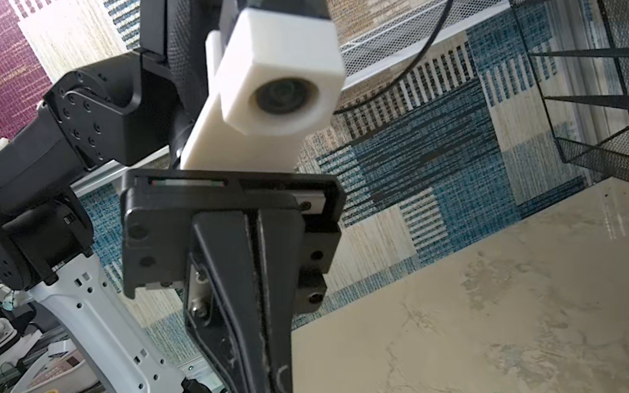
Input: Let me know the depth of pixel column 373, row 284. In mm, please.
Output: Around 837 millimeters
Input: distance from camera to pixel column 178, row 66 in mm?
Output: Around 215 millimeters
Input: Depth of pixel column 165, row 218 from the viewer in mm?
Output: Around 156 millimeters
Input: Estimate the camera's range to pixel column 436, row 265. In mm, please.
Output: Around 744 millimeters
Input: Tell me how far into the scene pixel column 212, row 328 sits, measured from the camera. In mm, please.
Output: Around 168 millimeters
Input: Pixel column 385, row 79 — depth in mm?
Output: Around 728 millimeters
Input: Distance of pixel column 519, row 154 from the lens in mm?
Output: Around 797 millimeters
